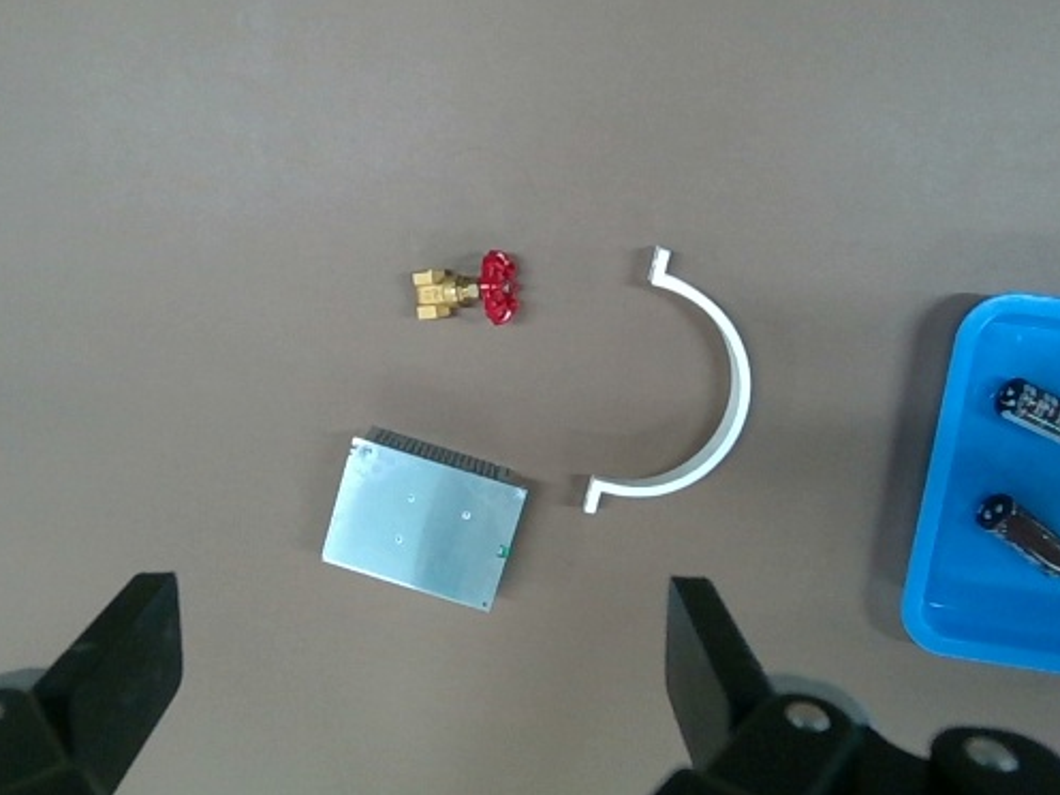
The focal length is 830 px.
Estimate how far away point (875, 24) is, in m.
0.565
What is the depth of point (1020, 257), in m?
0.576
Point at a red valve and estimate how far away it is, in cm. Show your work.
Position in the image: (499, 287)
Endpoints: (496, 250), (500, 323)
Span in the image = sqrt((500 - 496)**2 + (323 - 250)**2) = 73 px
Real span ~ 5.0 cm
Depth = focal length * real span / span in the image = 830 * 5.0 / 73 = 56.8 cm
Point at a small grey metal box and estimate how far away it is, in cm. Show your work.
Position in the image: (428, 513)
Endpoints: (341, 491), (511, 543)
Span in the image = sqrt((511 - 341)**2 + (543 - 491)**2) = 178 px
Real span ~ 12.7 cm
Depth = focal length * real span / span in the image = 830 * 12.7 / 178 = 59.2 cm
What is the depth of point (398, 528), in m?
0.598
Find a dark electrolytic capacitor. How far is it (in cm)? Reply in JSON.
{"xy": [1003, 513], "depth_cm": 57.5}
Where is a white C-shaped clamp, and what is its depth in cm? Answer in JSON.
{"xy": [689, 471], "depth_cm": 59.0}
